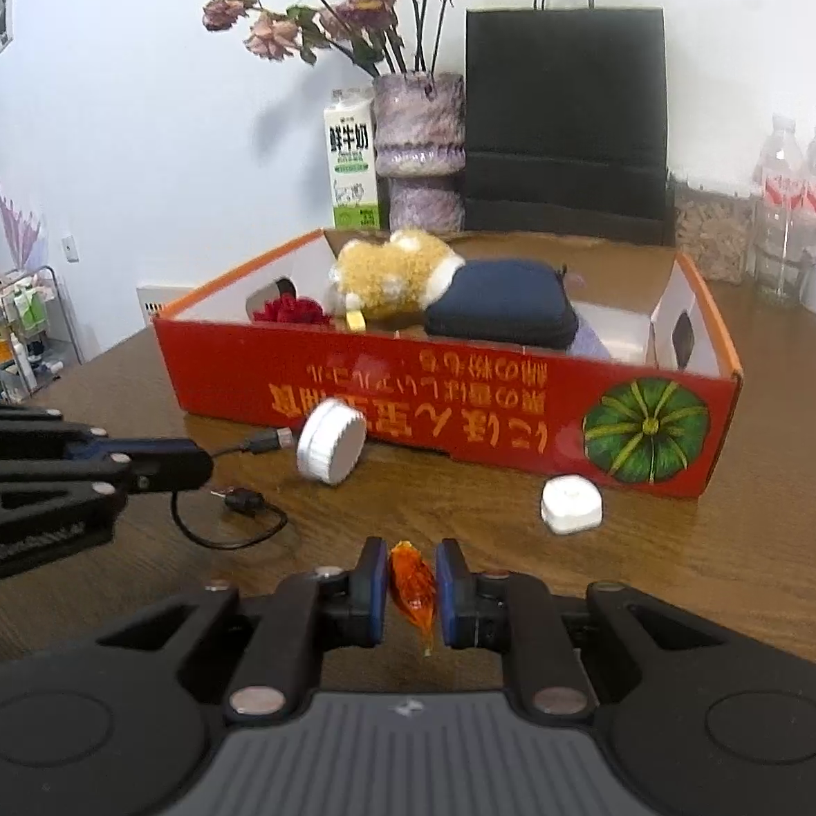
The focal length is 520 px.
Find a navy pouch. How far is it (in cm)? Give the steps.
Position in the image: (507, 301)
Opposite edges: (445, 294), (573, 308)
Apparent span = √((573 − 445)² + (308 − 294)²) = 129 px
Physical span ≈ 6.3 cm
Depth = focal length × physical span ÷ apparent span = 520 × 6.3 ÷ 129 = 25.4 cm
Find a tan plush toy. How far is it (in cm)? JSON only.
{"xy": [396, 276], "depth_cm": 37.3}
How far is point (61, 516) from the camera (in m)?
0.122
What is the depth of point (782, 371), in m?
0.340
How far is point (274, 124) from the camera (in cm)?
81.3
